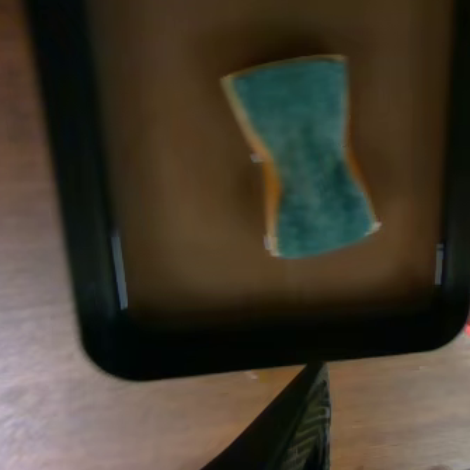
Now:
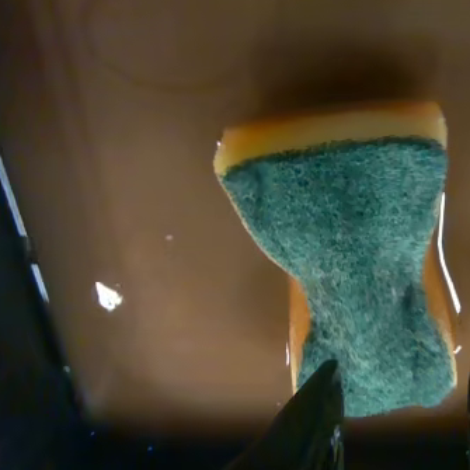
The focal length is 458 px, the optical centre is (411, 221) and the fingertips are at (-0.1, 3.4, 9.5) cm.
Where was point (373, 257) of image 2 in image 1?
[313, 130]
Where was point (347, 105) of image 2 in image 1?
[293, 60]
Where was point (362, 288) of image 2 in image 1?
[309, 150]
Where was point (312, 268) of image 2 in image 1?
[279, 138]
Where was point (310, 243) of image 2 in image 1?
[278, 120]
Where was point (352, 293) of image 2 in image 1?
[304, 154]
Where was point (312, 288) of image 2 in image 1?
[280, 152]
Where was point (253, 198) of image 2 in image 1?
[245, 94]
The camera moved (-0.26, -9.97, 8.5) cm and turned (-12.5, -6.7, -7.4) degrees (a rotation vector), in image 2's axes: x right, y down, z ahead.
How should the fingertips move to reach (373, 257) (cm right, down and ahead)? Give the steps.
Match in image 1: (313, 130)
Lens distortion: small
Without the rotation = (313, 130) rotated by (12.5, 6.7, 7.4) degrees = (383, 13)
Shift in y = 13 - 257 = -244 px
Pixels from centre = 13 - 221 = -208 px
Depth = (focal length × move down - pixels from centre × move ahead) / shift = (458 × (-9.97) - (-208) × 8.5) / (-244) = (-4566.26 - (-1768)) / (-244) = -2798.26 / (-244) = 11.5 cm
Right of the camera = (x - centre x) × depth / focal length = (373 - 411) × 11.5 / 458 = -1.0 cm
Down from the camera = (y - centre y) × depth / focal length = (257 - 221) × 11.5 / 458 = 0.9 cm
Offset = (right, down, depth) - fingertips = (-1.0, 0.9, 11.5) - (-0.1, 3.4, 9.5) = (-0.9, -2.5, 2.0) cm
Between the fingers? no
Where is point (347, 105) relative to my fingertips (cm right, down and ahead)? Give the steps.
Match in image 1: (293, 60)
Lens distortion: small
Without the rotation = (293, 60) rotated by (12.5, 6.7, 7.4) degrees = (369, -71)
Shift in y = -71 - 105 = -176 px
Pixels from centre = -71 - 221 = -292 px
Depth = (focal length × move down - pixels from centre × move ahead) / shift = (458 × (-9.97) - (-292) × 8.5) / (-176) = (-4566.26 - (-2482)) / (-176) = -2084.26 / (-176) = 11.8 cm
Right of the camera = (x - centre x) × depth / focal length = (347 - 411) × 11.8 / 458 = -1.6 cm
Down from the camera = (y - centre y) × depth / focal length = (105 - 221) × 11.8 / 458 = -3.0 cm
Offset = (right, down, depth) - fingertips = (-1.6, -3.0, 11.8) - (-0.1, 3.4, 9.5) = (-1.5, -6.4, 2.3) cm
Between the fingers? no
